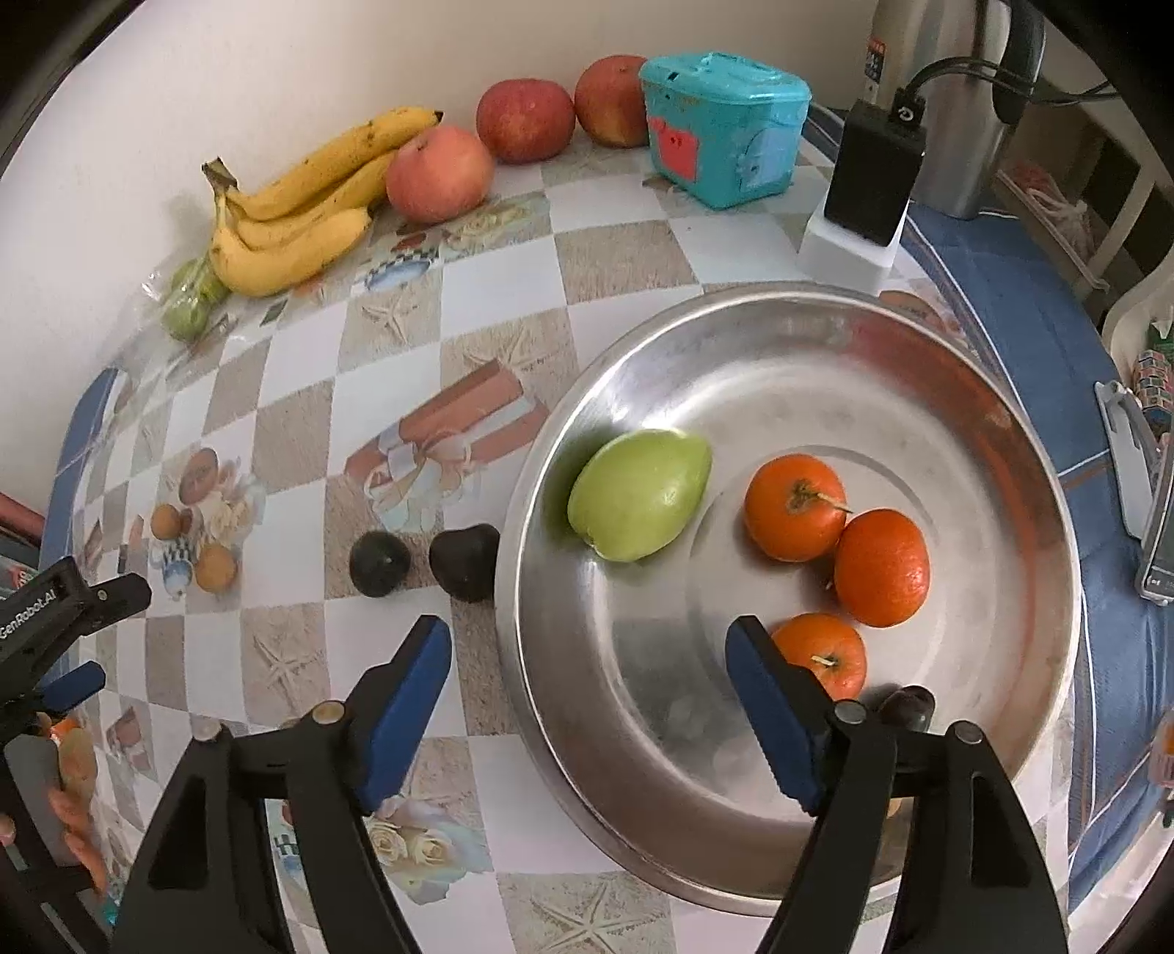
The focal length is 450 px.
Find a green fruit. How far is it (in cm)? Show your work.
Position in the image: (633, 498)
Endpoints: (595, 549), (682, 433)
Size in the image = √((682 − 595)² + (549 − 433)²) = 145 px
Real size ≈ 4.8 cm
Depth = focal length × real size ÷ size in the image = 450 × 4.8 ÷ 145 = 14.9 cm
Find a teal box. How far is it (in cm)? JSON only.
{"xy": [739, 150], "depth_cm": 17.6}
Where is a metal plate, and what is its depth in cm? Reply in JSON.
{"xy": [637, 733], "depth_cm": 14.3}
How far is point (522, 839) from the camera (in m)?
0.14
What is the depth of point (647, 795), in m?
0.13
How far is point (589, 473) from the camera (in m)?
0.14
